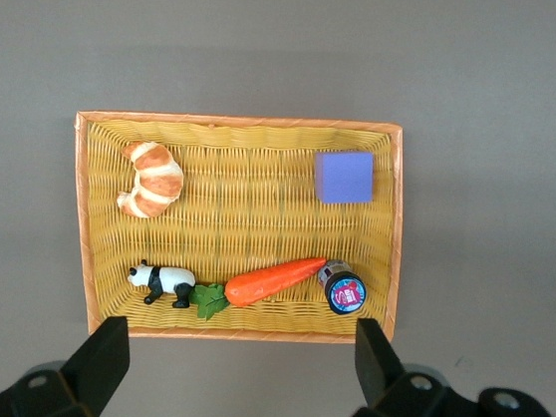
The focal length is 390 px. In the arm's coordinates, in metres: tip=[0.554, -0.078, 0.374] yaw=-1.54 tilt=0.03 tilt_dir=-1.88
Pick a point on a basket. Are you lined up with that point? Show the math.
Basket: pixel (248, 212)
Spot straight below the gripper: (252, 213)
Error right in the image ≈ -0.005 m
Error up in the image ≈ 0.002 m
Image right, in the arm's axes = (cos(yaw), sin(yaw)) = (cos(-1.54), sin(-1.54)) = (0.031, -1.000)
Image up, in the arm's axes = (-sin(yaw), cos(yaw)) = (1.000, 0.031)
Move = error right × image right + error up × image up = -0.005 × (0.031, -1.000) + 0.002 × (1.000, 0.031) = (0.002, 0.005) m
Goal = tip + move = (0.554, -0.078) + (0.002, 0.005) = (0.556, -0.073) m
Distance to move = √(0.002² + 0.005²) = 0.005 m
Lined up (within 0.02 m)? 0.005 < 0.02, so yes
